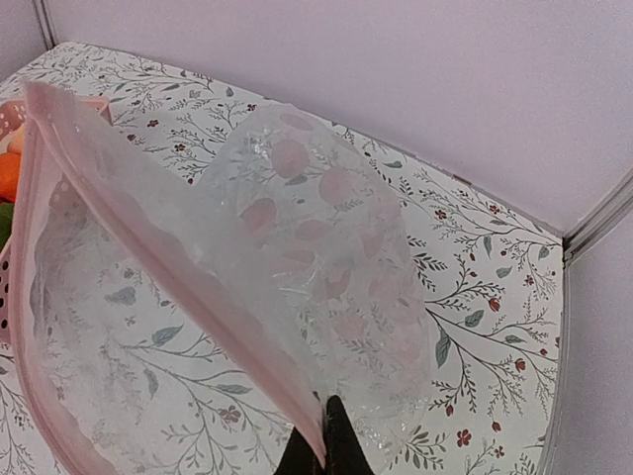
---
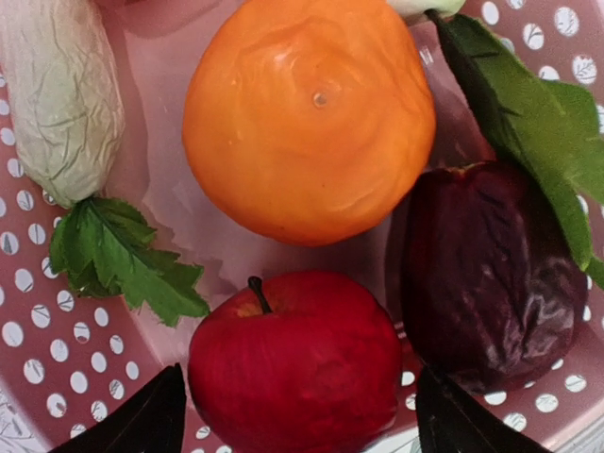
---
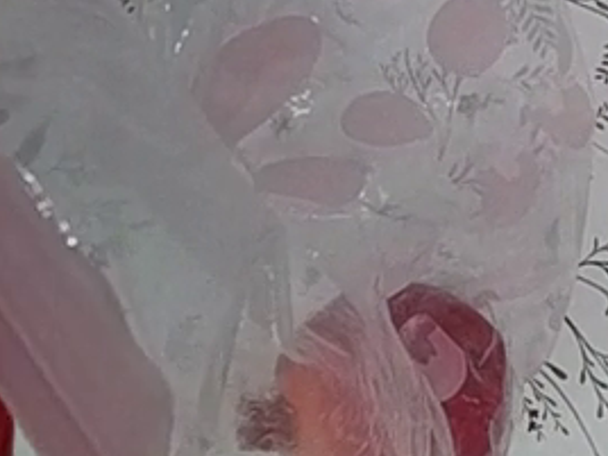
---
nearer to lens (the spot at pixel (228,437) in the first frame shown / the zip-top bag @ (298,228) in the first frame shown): The spot at pixel (228,437) in the first frame shown.
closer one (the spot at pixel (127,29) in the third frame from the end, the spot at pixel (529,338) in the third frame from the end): The spot at pixel (529,338) in the third frame from the end.
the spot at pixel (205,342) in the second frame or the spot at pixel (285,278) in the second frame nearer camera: The spot at pixel (205,342) in the second frame.
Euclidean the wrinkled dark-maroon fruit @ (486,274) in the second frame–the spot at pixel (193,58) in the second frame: 138 mm.
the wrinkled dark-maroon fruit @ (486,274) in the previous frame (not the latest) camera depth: 78 mm.
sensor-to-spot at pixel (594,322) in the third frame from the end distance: 322 mm.
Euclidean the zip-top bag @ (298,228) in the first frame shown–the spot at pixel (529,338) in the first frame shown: 286 mm.
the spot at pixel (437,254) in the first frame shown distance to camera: 360 mm.
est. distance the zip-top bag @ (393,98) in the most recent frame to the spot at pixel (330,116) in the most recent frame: 29 mm.
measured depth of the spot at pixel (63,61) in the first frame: 510 mm.
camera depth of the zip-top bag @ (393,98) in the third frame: 326 mm.
